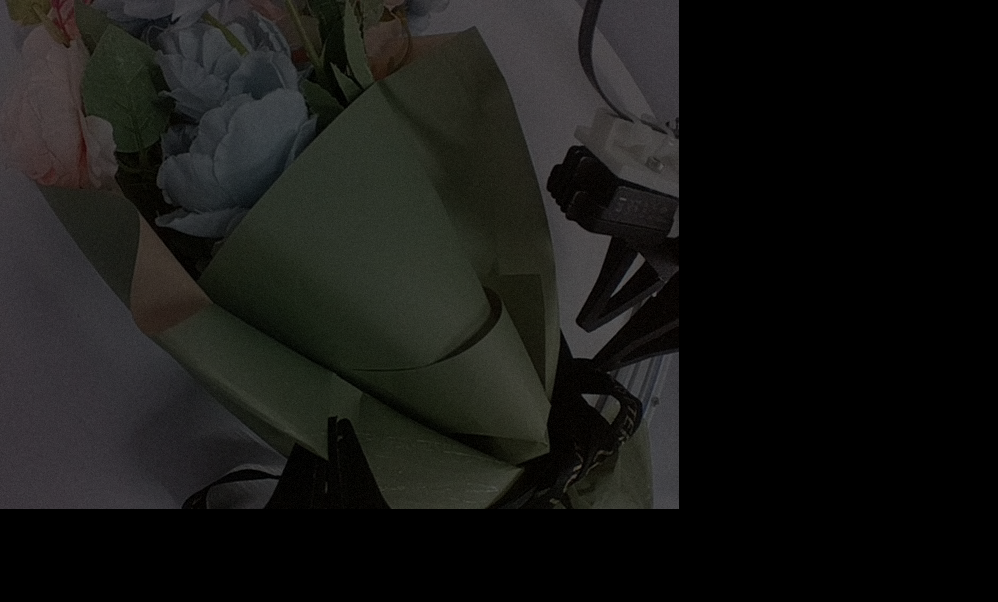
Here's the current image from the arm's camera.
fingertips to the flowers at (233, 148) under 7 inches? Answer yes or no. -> yes
